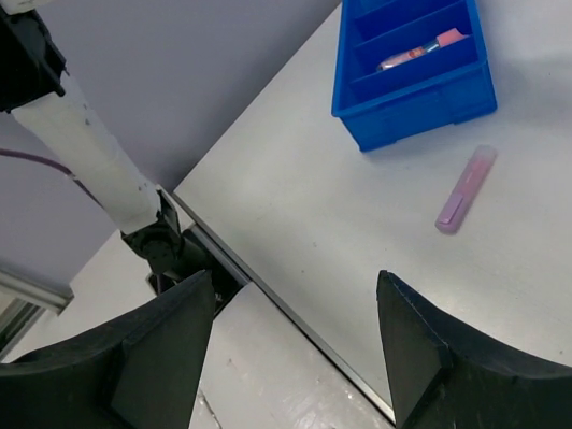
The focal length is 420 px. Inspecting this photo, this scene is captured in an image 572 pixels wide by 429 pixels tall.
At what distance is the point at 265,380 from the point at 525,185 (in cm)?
36.7

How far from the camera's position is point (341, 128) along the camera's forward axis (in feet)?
2.20

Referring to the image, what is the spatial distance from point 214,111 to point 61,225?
0.37 m

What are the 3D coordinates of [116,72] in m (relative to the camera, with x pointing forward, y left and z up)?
(0.766, 0.298, 0.250)

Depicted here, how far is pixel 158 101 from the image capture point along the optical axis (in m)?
0.82

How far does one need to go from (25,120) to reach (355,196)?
1.260ft

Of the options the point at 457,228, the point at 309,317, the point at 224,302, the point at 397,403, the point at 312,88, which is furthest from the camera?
the point at 312,88

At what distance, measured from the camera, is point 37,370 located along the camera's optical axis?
0.06 meters

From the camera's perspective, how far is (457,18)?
59.3 centimetres

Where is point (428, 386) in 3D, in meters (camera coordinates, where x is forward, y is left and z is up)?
(0.081, -0.028, -0.034)

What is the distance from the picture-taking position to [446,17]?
23.39 inches

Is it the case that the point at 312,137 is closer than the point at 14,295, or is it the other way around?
the point at 312,137

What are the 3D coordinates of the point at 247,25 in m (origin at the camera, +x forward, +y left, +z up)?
(0.861, 0.076, 0.380)

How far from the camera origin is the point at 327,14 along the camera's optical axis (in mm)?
948

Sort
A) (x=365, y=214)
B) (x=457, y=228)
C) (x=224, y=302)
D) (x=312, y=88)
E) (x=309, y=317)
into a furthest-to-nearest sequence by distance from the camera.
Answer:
(x=312, y=88) → (x=224, y=302) → (x=365, y=214) → (x=309, y=317) → (x=457, y=228)

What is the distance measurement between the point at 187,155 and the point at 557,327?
0.74 m

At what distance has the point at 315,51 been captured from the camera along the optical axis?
2.774ft

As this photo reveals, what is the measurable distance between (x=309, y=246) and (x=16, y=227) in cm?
55.3

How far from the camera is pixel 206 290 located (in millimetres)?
138

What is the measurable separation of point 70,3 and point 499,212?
706mm

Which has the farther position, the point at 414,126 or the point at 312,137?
the point at 312,137

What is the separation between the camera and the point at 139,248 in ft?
1.82
